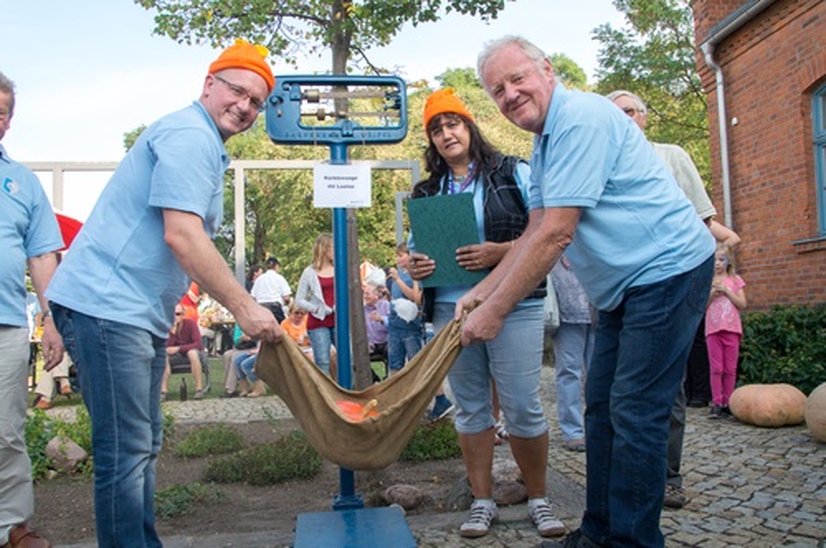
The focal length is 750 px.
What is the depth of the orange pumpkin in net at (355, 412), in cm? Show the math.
Opposite edges: (339, 412), (377, 411)
Actual size ≈ 16.0 cm
Size in pixels = √((377 − 339)² + (412 − 411)²) = 38 px
Distance = focal length × actual size ÷ size in pixels = 750 × 16.0 ÷ 38 = 315.8 cm
